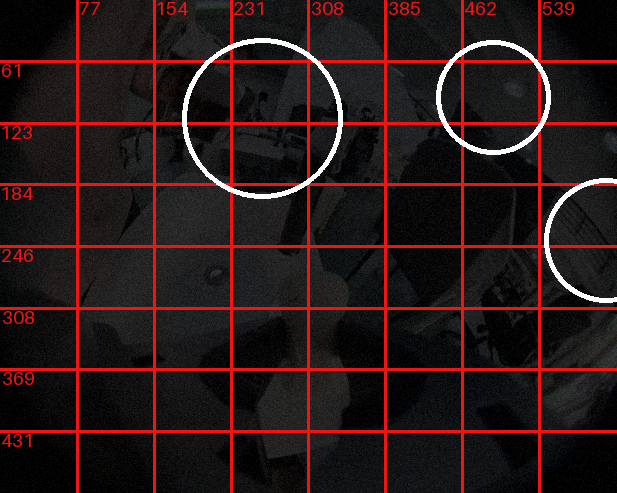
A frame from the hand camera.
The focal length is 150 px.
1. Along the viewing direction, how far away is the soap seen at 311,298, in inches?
Approx. 3.7 in
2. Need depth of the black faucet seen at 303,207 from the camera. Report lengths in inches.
Approx. 8.3 in
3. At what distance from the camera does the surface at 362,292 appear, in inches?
Approx. 36.2 in
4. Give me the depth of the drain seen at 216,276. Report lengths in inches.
Approx. 11.8 in
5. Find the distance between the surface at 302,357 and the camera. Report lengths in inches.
Approx. 3.5 in
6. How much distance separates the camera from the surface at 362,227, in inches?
Approx. 62.4 in
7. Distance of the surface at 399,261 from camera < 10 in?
Nope
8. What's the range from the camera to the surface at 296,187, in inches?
Approx. 7.8 in
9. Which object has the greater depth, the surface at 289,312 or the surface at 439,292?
The surface at 439,292
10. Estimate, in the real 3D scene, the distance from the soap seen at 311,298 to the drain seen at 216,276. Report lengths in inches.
Approx. 12.0 in
